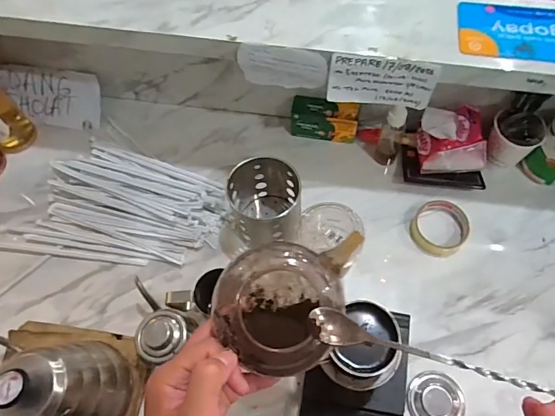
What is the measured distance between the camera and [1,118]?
68.7 cm

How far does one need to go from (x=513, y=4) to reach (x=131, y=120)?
630 mm

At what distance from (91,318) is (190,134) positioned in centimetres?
34.4

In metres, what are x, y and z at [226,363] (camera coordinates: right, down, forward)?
(-0.036, 0.111, 0.293)

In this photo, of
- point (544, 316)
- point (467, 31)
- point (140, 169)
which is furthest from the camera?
point (140, 169)

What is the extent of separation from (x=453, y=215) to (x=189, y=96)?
497mm

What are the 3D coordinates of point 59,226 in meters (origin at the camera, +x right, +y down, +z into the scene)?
(-0.349, 0.030, 0.676)

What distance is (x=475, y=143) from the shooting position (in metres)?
0.603

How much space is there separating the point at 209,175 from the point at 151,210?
4.48 inches

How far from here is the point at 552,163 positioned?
613mm

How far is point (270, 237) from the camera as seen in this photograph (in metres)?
0.577

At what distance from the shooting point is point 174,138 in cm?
74.4

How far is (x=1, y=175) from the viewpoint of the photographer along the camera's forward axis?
0.738 metres

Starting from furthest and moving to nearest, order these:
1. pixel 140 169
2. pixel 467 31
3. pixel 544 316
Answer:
1. pixel 140 169
2. pixel 544 316
3. pixel 467 31

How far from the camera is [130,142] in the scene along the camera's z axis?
73.7 centimetres

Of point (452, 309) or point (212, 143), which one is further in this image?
point (212, 143)

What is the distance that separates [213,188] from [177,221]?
7.6 cm

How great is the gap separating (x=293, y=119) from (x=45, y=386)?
1.656ft

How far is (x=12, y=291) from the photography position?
2.093 ft

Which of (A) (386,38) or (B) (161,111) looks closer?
(A) (386,38)

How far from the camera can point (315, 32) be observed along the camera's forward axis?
19.38 inches

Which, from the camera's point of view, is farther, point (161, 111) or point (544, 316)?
point (161, 111)

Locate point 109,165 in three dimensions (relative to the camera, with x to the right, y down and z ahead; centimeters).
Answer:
(-28.4, -7.1, 70.6)
